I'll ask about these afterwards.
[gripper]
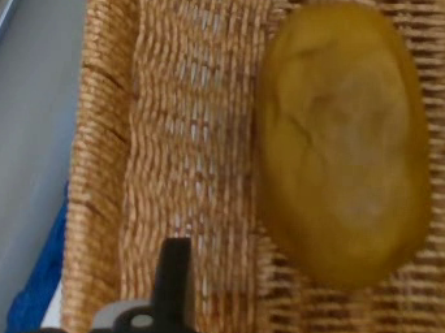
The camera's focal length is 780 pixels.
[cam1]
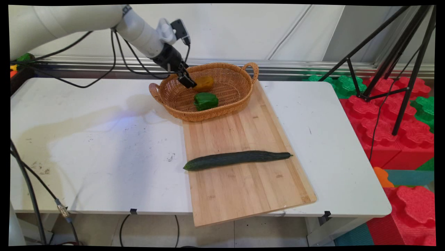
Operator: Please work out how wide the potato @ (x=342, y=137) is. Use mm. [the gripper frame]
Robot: 53
